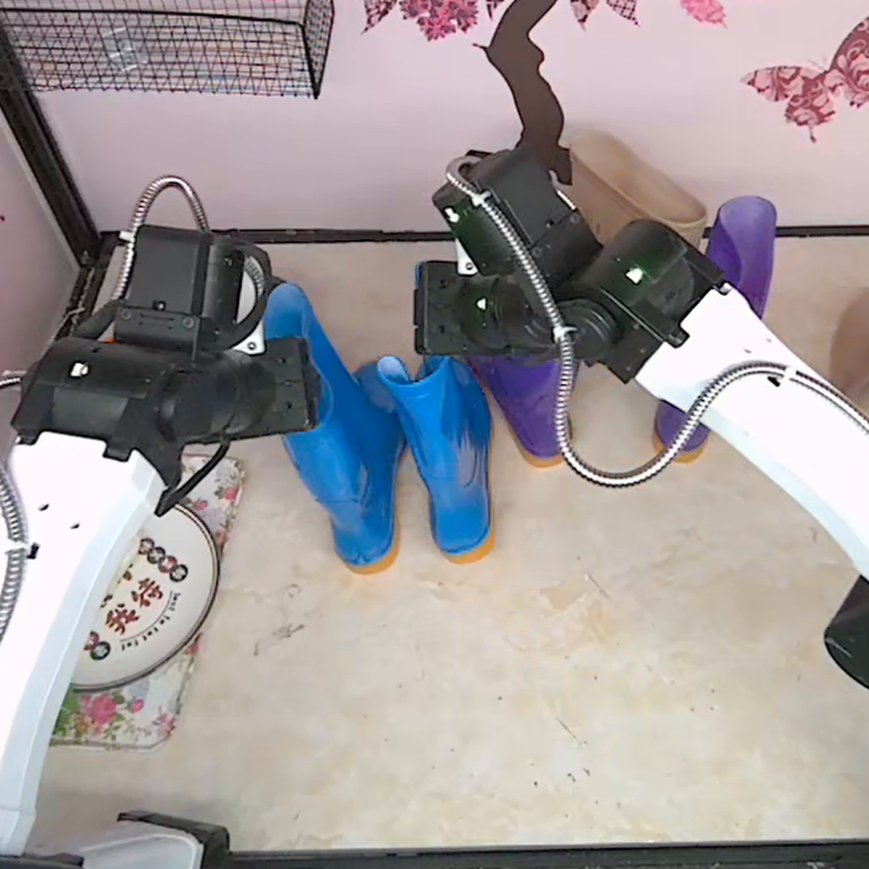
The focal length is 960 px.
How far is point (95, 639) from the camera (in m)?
0.885
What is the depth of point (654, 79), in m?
1.129
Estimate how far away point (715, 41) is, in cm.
107.4
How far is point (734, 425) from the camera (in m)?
0.523
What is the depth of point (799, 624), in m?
0.910
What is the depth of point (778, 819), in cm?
80.0
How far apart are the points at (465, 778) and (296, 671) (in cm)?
18.5
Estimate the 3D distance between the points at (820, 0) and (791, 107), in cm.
14.6
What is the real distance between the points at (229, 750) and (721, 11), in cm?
89.2
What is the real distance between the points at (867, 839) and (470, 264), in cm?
60.1
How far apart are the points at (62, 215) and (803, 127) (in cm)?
92.3
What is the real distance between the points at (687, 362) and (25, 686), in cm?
35.0
